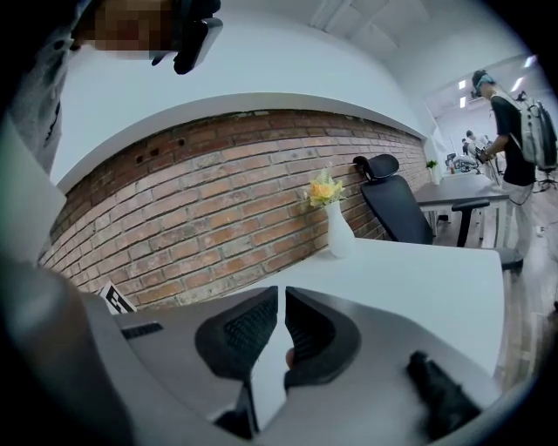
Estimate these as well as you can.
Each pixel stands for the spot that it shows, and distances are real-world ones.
Question: What's the as-the-crow-flies distance from pixel (364, 179) to pixel (369, 226)?
Answer: 0.29 meters

Question: How far is pixel (178, 185) away from pixel (383, 118)?
Answer: 1.41 meters

Question: checking depth order, pixel (259, 260) or pixel (383, 118) nearer the camera?
Answer: Pixel (259, 260)

